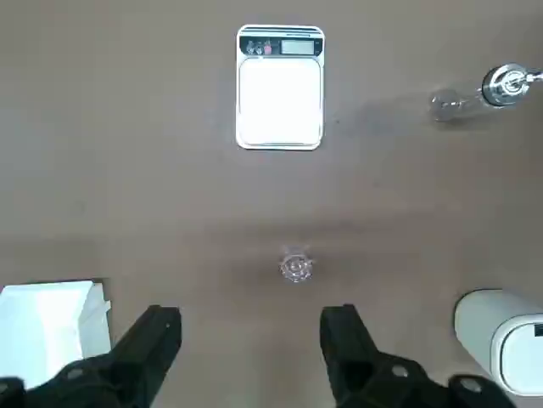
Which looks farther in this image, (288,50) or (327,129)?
(327,129)

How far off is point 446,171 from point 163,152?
1.705 feet

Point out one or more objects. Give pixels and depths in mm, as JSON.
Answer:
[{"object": "silver digital scale", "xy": [280, 87], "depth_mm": 548}, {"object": "measuring cup", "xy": [296, 268], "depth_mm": 615}]

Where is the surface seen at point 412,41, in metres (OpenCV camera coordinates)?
(0.243, -0.291, 0.570)

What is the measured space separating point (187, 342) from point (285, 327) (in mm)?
195

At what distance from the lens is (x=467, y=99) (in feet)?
1.601

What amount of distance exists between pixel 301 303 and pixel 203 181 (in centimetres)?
29.8

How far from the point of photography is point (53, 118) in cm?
58.2

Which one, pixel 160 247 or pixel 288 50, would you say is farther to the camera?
pixel 160 247

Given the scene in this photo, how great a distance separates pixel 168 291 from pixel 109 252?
5.19 inches

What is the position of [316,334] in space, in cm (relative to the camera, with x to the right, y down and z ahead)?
(8.4, 25.0, 64.5)

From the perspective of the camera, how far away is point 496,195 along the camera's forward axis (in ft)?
1.997

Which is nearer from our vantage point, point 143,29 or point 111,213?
point 143,29

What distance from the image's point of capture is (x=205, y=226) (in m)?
0.613

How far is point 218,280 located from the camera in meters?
0.628

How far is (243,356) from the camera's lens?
2.136 feet

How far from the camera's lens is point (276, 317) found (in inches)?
25.19

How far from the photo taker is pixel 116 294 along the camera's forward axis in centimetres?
63.1
